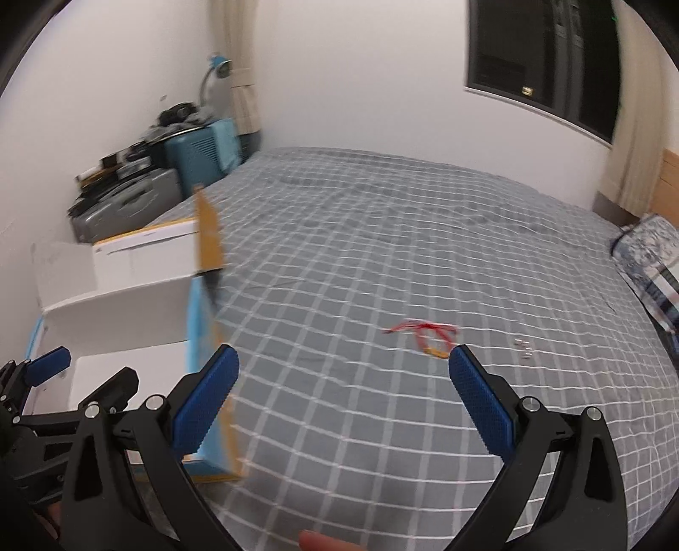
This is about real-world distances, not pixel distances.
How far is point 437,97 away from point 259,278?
3.271ft

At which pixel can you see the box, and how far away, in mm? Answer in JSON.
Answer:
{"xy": [127, 296], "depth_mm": 266}

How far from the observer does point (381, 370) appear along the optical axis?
1.119ft

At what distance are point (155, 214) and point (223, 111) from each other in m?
0.677

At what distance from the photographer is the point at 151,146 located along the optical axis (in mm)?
729

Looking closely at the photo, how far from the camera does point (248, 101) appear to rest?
0.967 meters

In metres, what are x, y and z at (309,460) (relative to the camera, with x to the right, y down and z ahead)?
(-0.043, 0.211, 0.242)

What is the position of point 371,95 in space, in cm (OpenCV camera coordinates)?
(10.6, -77.8, 92.7)

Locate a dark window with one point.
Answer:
(547, 55)

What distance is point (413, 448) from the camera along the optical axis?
0.252 m

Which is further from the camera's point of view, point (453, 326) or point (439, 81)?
point (439, 81)

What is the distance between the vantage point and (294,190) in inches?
34.78

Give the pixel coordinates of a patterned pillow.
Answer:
(649, 250)

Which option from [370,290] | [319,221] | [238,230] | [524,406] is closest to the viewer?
[524,406]

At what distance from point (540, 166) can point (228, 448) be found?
1364mm

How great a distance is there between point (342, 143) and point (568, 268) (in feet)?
3.418

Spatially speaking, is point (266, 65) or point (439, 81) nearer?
point (439, 81)

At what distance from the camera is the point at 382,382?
32.6 centimetres

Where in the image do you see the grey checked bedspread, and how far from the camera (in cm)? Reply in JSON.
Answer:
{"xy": [382, 237], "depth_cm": 66.1}

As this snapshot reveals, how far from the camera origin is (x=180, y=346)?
0.338m

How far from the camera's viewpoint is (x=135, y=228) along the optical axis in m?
0.672
